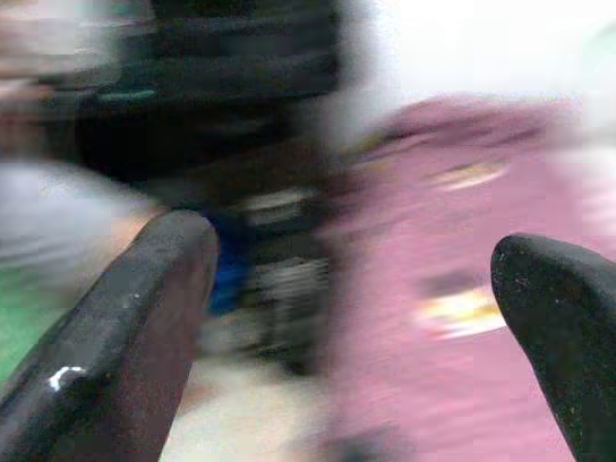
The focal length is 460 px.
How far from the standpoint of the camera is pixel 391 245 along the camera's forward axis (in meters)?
0.80

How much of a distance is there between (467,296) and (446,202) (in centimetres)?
29.1

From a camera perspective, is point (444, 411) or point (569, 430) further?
point (444, 411)

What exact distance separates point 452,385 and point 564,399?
1.496ft

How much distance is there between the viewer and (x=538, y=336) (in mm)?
85

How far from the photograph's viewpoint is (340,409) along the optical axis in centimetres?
52.4

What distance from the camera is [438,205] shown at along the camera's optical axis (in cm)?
88.0

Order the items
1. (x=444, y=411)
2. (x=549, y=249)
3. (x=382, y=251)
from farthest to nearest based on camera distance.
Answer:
(x=382, y=251), (x=444, y=411), (x=549, y=249)

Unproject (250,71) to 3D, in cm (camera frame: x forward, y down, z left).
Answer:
(87.2, -30.4, 10.9)

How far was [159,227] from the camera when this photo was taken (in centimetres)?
9.0

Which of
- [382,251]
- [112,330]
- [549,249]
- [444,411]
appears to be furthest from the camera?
[382,251]

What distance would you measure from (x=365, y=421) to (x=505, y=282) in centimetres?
42.9

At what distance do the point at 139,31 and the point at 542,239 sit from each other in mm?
987

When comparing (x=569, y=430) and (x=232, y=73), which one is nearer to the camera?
(x=569, y=430)

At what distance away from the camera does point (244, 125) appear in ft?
3.08

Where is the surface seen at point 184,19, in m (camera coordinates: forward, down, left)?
(0.877, -0.405, 0.238)

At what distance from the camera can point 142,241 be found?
0.272 feet

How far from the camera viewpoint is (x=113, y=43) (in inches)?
36.77

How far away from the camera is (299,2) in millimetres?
834

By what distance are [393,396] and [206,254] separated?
17.81 inches

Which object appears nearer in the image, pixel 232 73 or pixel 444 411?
pixel 444 411

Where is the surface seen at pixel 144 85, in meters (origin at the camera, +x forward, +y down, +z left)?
(0.934, -0.295, 0.330)
